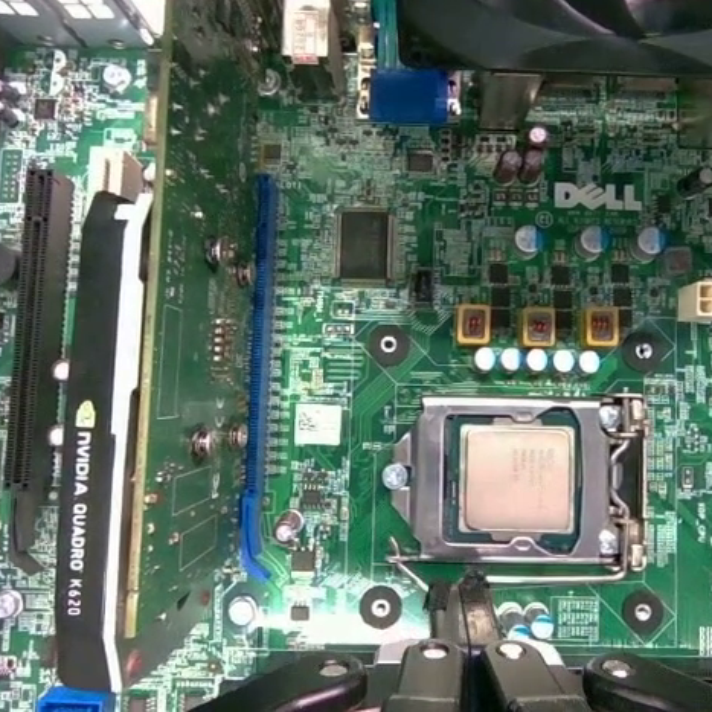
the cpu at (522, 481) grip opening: 31 mm.
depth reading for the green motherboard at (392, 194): 181 mm.
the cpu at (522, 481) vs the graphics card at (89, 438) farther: The cpu.
